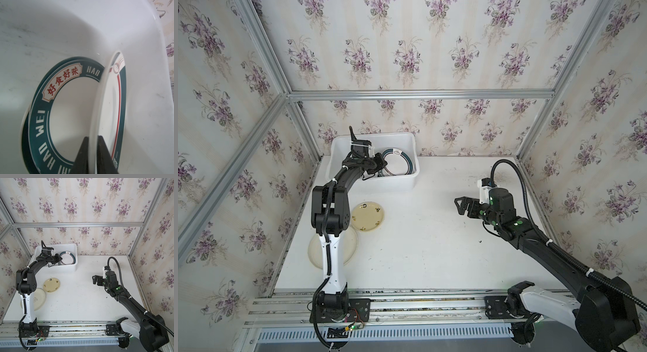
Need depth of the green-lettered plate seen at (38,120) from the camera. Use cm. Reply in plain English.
The green-lettered plate seen at (38,120) sits about 11.8 cm away.
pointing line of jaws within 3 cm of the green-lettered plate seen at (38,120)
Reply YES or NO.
NO
